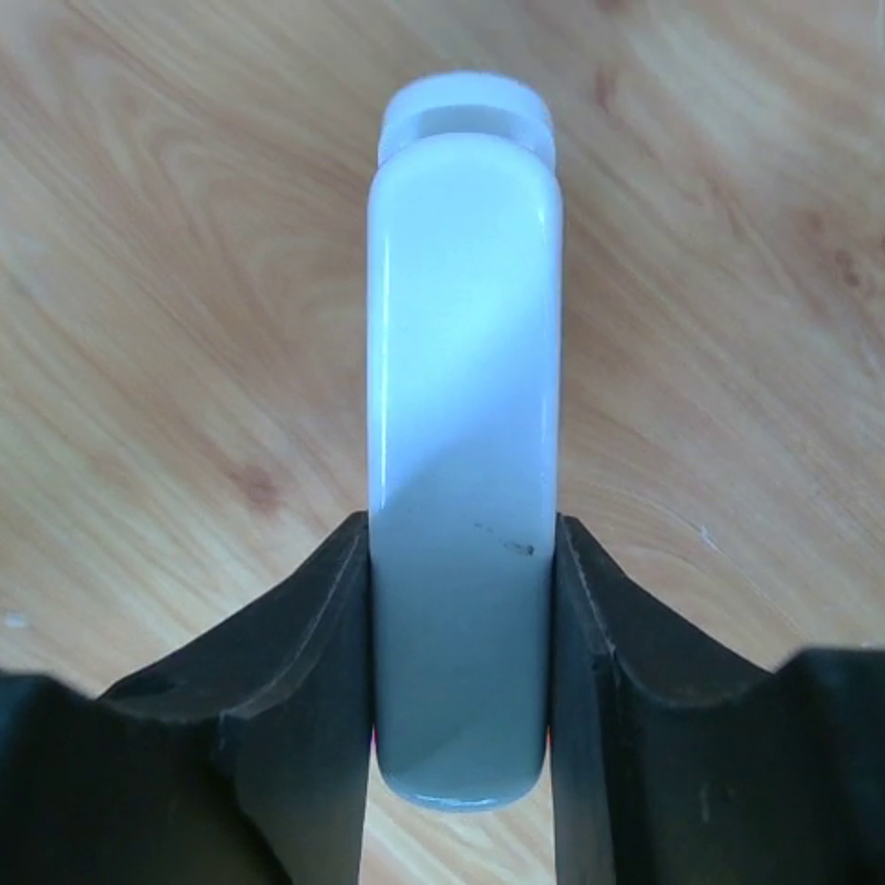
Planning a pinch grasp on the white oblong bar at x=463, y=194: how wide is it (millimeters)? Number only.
27
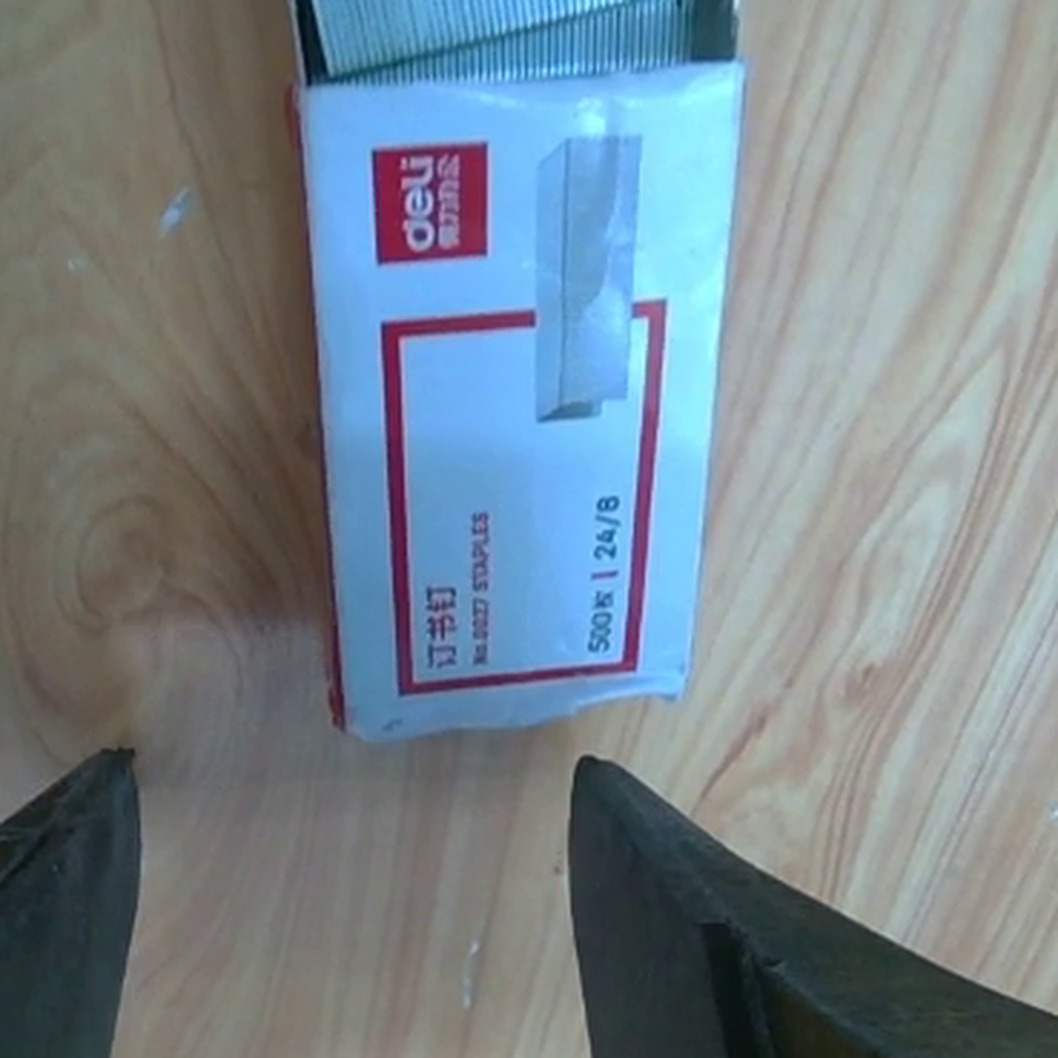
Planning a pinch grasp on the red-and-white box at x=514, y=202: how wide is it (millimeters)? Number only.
38
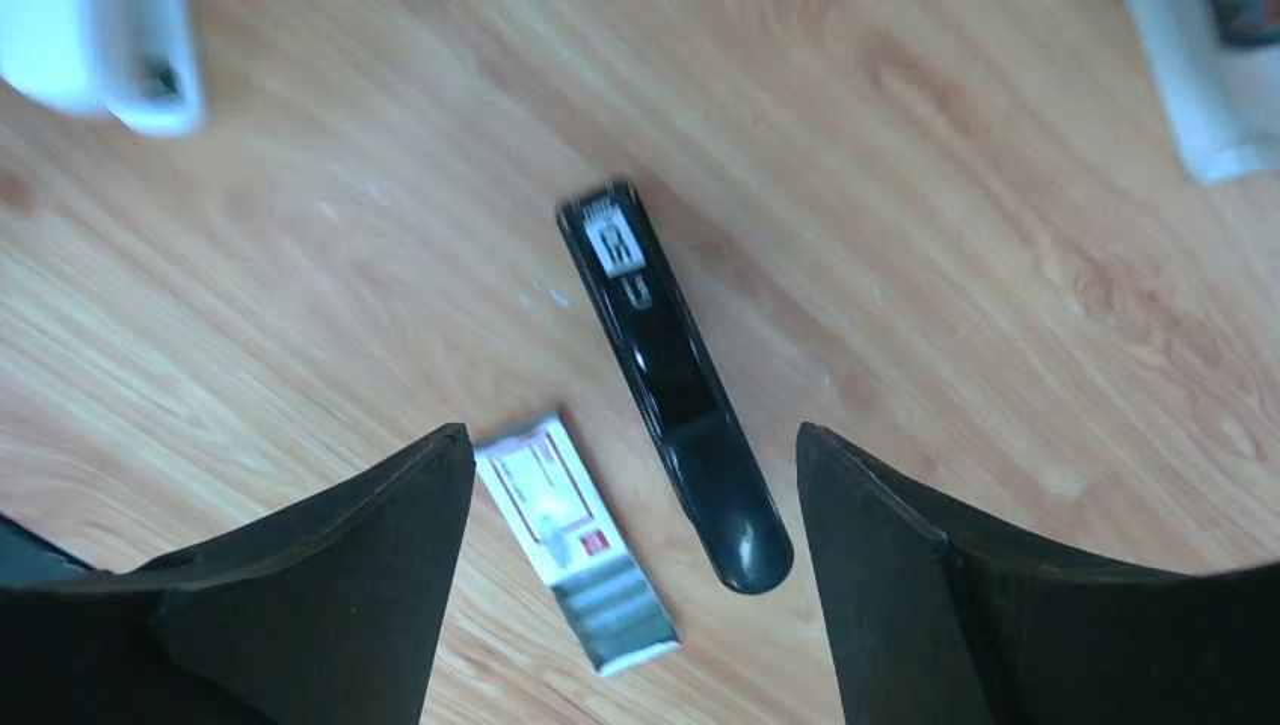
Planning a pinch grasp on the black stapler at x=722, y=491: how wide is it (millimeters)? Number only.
28
